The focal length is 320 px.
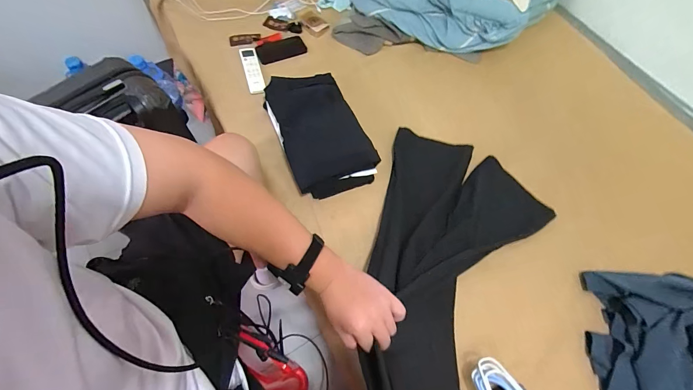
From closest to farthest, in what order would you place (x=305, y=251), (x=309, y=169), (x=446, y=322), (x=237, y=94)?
(x=305, y=251), (x=446, y=322), (x=309, y=169), (x=237, y=94)

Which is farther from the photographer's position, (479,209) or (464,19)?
(464,19)

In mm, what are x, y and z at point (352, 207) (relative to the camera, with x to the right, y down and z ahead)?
(14, 30, 766)

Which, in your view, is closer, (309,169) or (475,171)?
(309,169)

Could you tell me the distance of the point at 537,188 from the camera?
2.569 ft

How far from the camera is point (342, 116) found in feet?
2.525

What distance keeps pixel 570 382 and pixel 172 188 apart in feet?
2.464

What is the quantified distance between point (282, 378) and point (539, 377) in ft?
1.895

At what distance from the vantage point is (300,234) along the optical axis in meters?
0.471

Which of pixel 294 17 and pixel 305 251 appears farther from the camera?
pixel 294 17

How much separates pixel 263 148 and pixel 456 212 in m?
0.491

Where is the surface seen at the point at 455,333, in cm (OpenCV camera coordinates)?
(21.0, 26.6, 62.5)

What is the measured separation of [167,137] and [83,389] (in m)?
0.261

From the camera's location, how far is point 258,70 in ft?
2.918

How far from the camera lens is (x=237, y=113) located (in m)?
0.874

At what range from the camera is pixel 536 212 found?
74.7 centimetres

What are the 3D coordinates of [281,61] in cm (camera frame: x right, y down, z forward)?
(-18.6, -38.2, 92.5)

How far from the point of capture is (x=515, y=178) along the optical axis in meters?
0.793

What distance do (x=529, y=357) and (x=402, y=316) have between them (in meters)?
0.331

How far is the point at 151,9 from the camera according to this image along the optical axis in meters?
0.966

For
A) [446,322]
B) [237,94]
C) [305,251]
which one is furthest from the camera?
[237,94]

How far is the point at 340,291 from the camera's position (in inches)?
18.44

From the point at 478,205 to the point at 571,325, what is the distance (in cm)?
29.4
